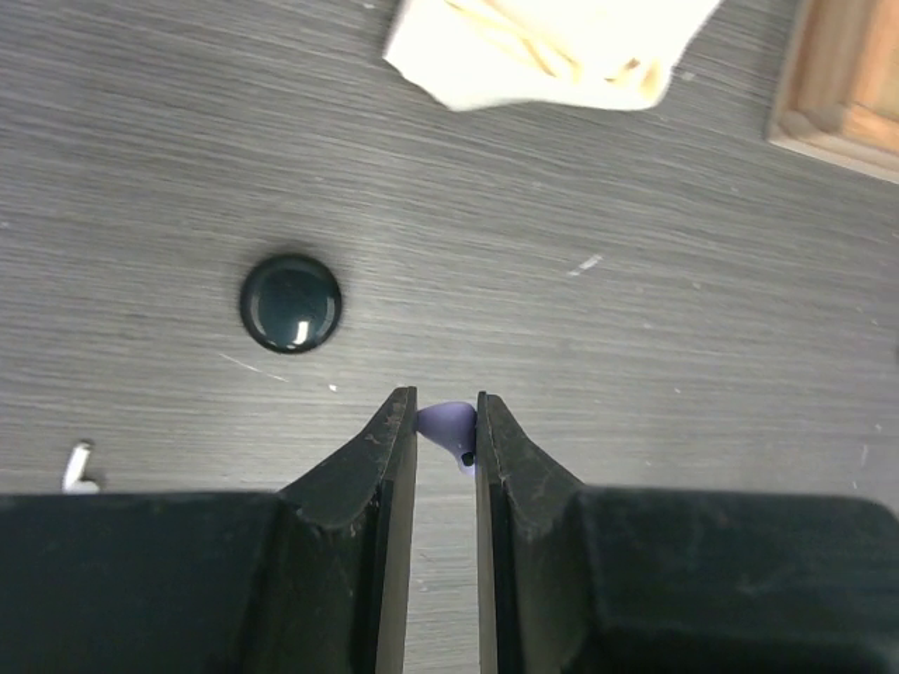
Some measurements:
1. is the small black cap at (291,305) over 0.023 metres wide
yes
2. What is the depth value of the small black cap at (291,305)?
25.5 centimetres
